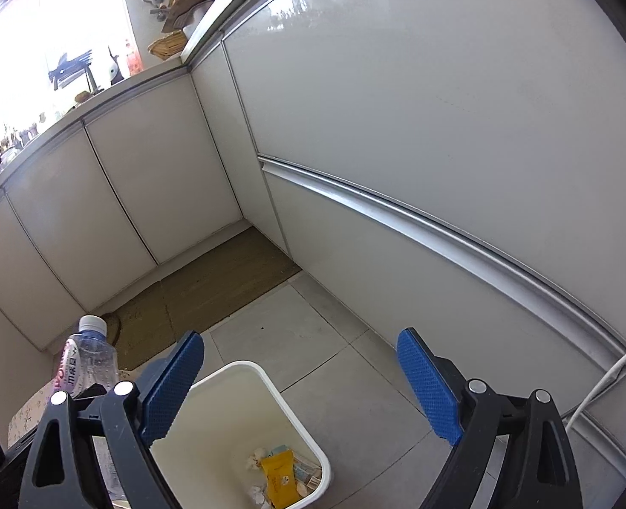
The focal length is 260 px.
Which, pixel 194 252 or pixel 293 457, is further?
pixel 194 252

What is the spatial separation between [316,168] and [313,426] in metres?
0.520

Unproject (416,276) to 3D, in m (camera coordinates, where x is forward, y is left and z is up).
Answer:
(0.335, -0.141, -0.029)

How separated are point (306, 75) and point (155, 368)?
0.361 m

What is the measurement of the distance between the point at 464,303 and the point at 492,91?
23.3 centimetres

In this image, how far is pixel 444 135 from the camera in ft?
0.650

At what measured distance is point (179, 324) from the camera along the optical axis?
783 mm

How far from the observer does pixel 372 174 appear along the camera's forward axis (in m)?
0.310

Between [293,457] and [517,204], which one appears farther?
[293,457]

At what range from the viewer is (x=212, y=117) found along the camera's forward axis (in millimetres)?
725

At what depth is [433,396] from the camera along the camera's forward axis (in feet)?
0.239

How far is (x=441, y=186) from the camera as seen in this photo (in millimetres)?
234

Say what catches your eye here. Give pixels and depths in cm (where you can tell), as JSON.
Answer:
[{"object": "bin", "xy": [303, 435], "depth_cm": 25.2}, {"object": "yellow packet", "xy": [278, 478], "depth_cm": 35.8}, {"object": "brown mat", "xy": [221, 288], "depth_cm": 88.0}, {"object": "white cable", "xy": [604, 377]}]

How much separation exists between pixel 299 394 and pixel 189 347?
21.50 inches

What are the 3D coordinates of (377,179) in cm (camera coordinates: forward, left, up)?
(30.7, -7.9, 9.2)

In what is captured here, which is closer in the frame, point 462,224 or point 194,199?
point 462,224

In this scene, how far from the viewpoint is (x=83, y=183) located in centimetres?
61.1

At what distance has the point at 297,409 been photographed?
0.523 m
